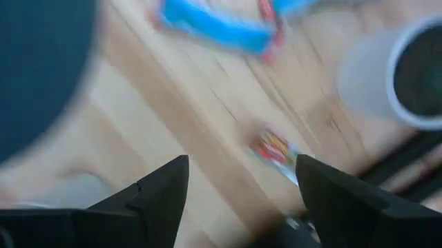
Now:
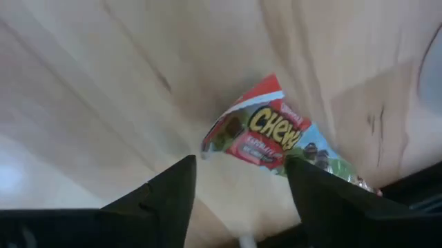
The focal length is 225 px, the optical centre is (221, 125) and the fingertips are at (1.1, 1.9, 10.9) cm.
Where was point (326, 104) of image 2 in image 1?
[300, 116]
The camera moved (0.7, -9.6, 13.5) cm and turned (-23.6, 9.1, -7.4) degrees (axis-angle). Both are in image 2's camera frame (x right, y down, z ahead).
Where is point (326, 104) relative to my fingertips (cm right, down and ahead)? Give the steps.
In image 1: (300, 116)
Lens distortion: small
Without the rotation = (300, 116) rotated by (23.6, -9.1, 7.4) degrees = (274, 28)
Parallax in y = 28 - 104 = -76 px
Pixels from centre = 28 - 125 = -97 px
Depth = (focal length × move down - pixels from centre × move ahead) / parallax = (225 × (-9.6) - (-97) × 13.5) / (-76) = (-2160 - (-1309.5)) / (-76) = -850.5 / (-76) = 11.2 cm
Right of the camera = (x - centre x) × depth / focal length = (326 - 221) × 11.2 / 225 = 5.2 cm
Down from the camera = (y - centre y) × depth / focal length = (104 - 125) × 11.2 / 225 = -1.0 cm
Offset = (right, down, depth) - fingertips = (5.2, -1.0, 11.2) - (1.1, 1.9, 10.9) = (4.1, -2.9, 0.3) cm
Would the fingertips close on that exact spot? no
